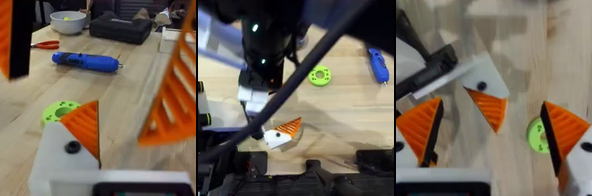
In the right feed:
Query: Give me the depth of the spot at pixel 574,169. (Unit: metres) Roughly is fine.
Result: 0.11
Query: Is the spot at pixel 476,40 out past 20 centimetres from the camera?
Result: yes
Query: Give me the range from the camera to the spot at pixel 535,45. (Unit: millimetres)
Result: 390
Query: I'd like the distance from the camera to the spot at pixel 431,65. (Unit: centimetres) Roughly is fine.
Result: 19
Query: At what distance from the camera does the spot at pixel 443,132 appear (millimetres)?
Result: 434
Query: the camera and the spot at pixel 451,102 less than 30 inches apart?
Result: yes
